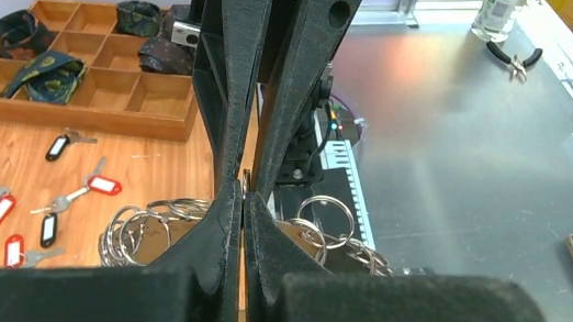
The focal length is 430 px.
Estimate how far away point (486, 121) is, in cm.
65.8
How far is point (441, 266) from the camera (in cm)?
50.8
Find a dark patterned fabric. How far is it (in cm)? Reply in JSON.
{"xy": [25, 39], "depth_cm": 66.8}
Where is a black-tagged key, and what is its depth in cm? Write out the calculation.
Location: (47, 236)
Edges: (47, 248), (50, 213)
Size in pixels = √((50 − 47)² + (248 − 213)²) = 35 px
True size ≈ 4.5 cm
Distance = focal length × true size ÷ size in pixels = 430 × 4.5 ÷ 35 = 55.3 cm
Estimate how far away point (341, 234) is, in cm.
53.5
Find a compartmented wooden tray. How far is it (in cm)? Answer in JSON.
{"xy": [125, 100], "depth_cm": 68.3}
